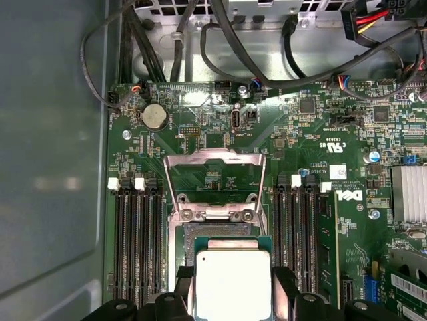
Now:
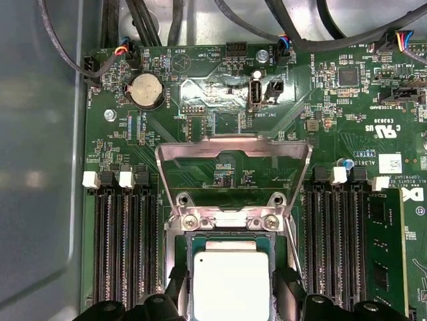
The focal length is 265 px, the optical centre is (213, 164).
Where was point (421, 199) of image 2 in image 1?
[361, 199]
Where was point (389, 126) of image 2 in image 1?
[337, 144]
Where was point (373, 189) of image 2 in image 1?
[321, 191]
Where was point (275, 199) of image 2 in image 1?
[251, 199]
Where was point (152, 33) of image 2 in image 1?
[158, 70]
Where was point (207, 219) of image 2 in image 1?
[200, 213]
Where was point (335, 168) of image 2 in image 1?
[292, 175]
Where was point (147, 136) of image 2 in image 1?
[154, 151]
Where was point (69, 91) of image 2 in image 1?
[96, 116]
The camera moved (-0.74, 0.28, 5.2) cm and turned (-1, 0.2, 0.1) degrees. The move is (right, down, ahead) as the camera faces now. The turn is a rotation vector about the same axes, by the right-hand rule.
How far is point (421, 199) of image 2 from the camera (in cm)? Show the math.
Same point in image 1: (361, 199)
Lens distortion: small
Without the rotation = (361, 199) rotated by (1, -0.2, -0.1) degrees = (360, 194)
Disparity in x = 360 - 421 = -61 px
Pixels from centre = 360 - 213 = 147 px
Depth = (focal length * move right - pixels from centre * move ahead) / disparity = (265 * (-0.74) - 147 * 5.2) / (-61) = (-196.1 - 764.4) / (-61) = -960.5 / (-61) = 15.7 cm
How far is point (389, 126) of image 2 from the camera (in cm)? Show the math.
Same point in image 1: (337, 144)
Lens distortion: small
Without the rotation = (337, 144) rotated by (1, -0.2, -0.1) degrees = (336, 139)
Disparity in x = 336 - 389 = -53 px
Pixels from centre = 336 - 213 = 123 px
Depth = (focal length * move right - pixels from centre * move ahead) / disparity = (265 * (-0.74) - 123 * 5.2) / (-53) = (-196.1 - 639.6) / (-53) = -835.7 / (-53) = 15.8 cm
